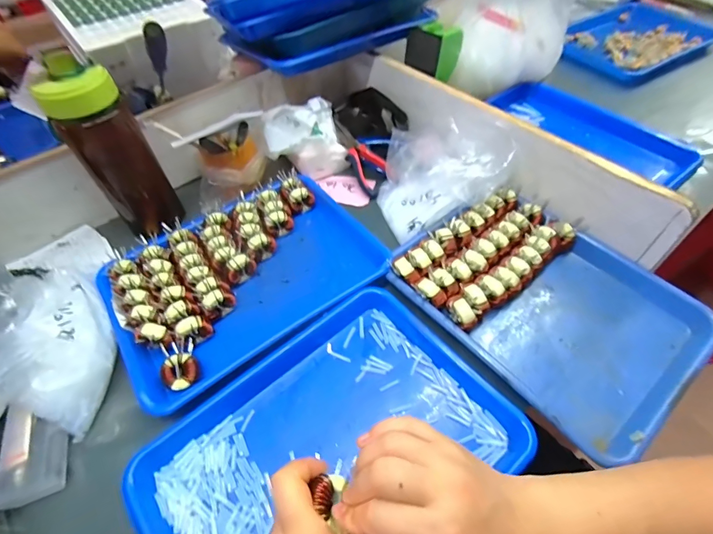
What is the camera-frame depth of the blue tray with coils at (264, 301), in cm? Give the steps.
Edges: (132, 389), (371, 232)
Real size parallel to the image plane ≈ 37.6 cm
Apparent size = √((371 − 132)² + (389 − 232)²) = 286 px
Focal length ≈ 380 px
Distance from the camera = focal length × real size / apparent size = 380 × 37.6 / 286 = 50.0 cm
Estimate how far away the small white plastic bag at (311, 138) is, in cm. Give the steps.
Edges: (291, 105), (316, 181)
Real size parallel to the image plane ≈ 13.1 cm
Apparent size = √((316 − 291)² + (181 − 105)²) = 80 px
Distance from the camera = focal length × real size / apparent size = 380 × 13.1 / 80 = 62.2 cm
